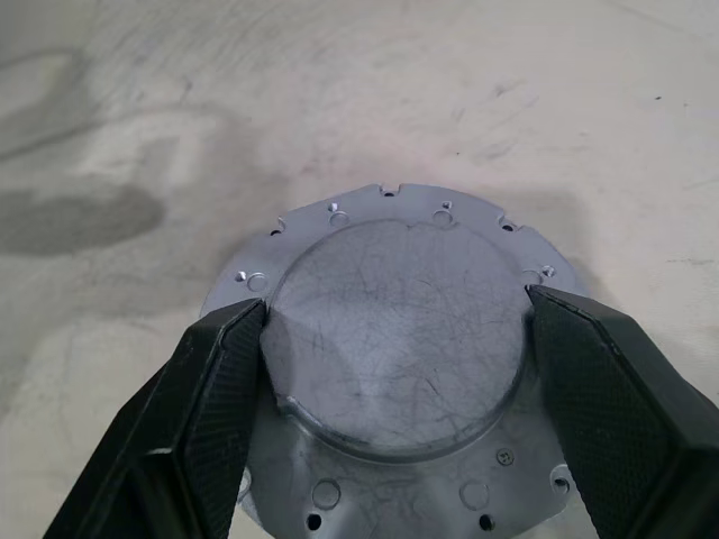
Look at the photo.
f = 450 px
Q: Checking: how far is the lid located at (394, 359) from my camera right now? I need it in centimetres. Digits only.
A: 9.2
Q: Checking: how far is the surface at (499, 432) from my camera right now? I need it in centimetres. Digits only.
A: 8.8
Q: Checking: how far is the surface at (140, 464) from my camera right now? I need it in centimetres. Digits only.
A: 5.7
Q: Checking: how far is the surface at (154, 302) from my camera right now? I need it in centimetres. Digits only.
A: 14.5
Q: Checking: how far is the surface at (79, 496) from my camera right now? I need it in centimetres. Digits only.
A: 5.5
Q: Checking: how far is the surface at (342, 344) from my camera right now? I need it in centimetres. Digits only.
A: 9.5
